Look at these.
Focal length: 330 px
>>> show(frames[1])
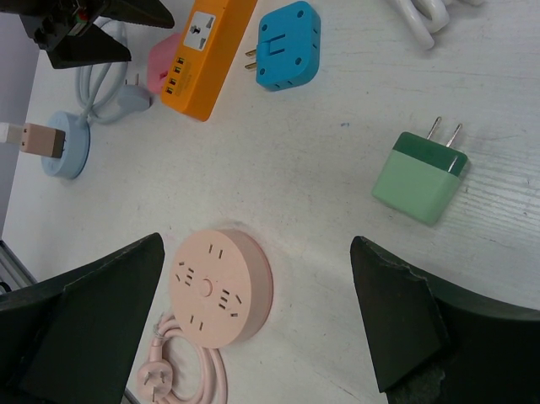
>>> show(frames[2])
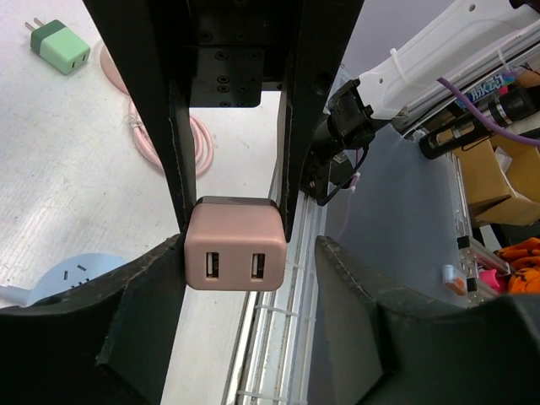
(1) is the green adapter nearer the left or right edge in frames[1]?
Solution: right
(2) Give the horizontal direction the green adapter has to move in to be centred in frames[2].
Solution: right
